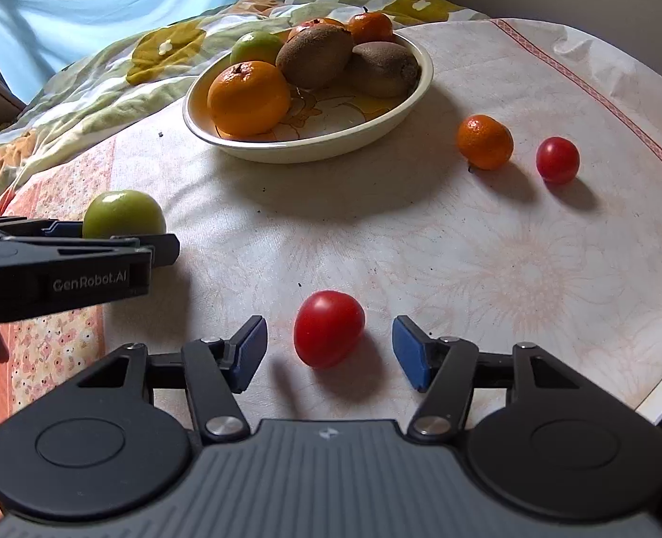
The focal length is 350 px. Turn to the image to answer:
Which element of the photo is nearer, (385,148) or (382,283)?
(382,283)

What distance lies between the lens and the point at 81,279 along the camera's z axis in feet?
0.326

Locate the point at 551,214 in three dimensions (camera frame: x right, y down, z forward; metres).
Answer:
(0.138, -0.031, 0.187)

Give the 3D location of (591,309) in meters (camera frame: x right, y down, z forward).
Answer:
(0.141, 0.025, 0.153)

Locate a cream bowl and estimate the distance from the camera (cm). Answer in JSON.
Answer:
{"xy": [398, 114], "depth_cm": 19.8}

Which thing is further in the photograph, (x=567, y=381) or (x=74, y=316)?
(x=74, y=316)

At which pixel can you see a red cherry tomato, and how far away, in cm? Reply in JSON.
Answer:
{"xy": [329, 328], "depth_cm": 13.2}

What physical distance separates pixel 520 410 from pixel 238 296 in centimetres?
15.8

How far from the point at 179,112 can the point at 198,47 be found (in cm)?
57.7

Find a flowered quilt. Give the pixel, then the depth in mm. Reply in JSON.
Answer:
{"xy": [100, 81], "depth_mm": 760}

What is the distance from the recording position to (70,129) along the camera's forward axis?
0.692 meters

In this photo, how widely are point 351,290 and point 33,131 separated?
108.8 cm

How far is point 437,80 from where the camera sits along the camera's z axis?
0.270m

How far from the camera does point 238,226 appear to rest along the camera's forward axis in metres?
0.214

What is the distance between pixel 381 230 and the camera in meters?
0.199

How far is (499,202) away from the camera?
19.7 centimetres

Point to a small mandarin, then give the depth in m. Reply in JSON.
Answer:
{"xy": [484, 141], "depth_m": 0.191}

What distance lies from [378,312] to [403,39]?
0.771 feet

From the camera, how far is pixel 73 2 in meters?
0.805

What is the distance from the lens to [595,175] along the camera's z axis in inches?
7.75

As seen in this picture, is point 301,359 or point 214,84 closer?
point 301,359
